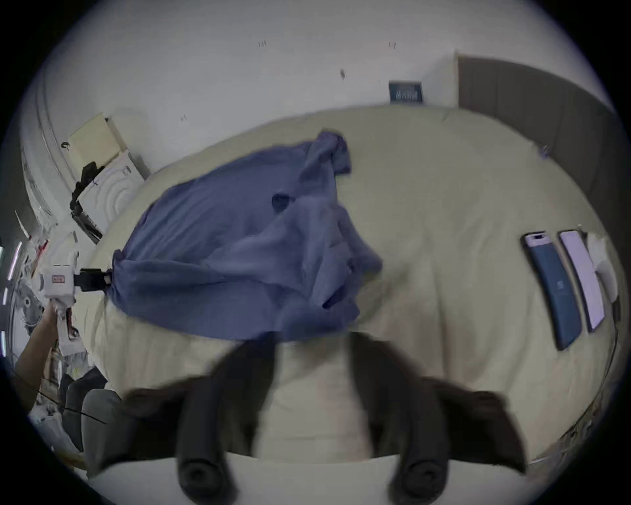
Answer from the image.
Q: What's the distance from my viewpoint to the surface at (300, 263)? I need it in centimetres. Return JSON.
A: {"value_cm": 15.8}
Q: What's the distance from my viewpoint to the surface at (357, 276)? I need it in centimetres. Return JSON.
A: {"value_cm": 15.1}
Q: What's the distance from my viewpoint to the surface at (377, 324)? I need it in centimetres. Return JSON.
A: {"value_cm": 13.7}
